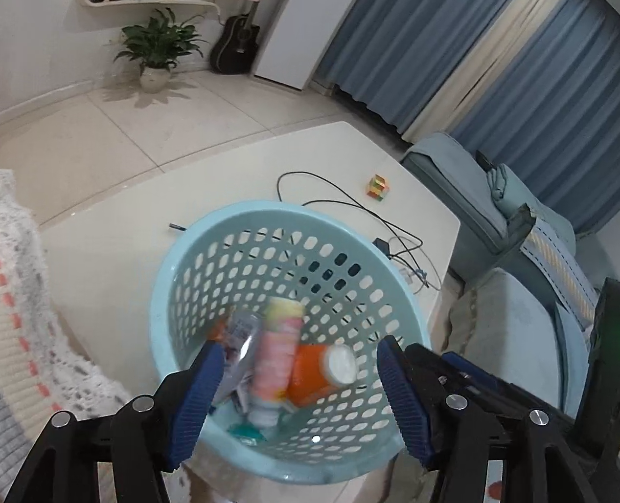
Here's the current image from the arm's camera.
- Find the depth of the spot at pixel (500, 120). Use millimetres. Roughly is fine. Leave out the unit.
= 1811
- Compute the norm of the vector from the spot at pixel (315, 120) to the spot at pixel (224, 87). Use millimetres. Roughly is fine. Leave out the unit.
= 700
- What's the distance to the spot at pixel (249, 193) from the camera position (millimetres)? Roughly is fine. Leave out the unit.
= 677
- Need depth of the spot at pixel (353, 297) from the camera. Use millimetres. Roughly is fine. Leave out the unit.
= 358
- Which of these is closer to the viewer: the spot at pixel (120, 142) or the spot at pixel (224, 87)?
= spot at pixel (120, 142)
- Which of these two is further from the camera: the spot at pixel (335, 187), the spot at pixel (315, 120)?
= spot at pixel (315, 120)
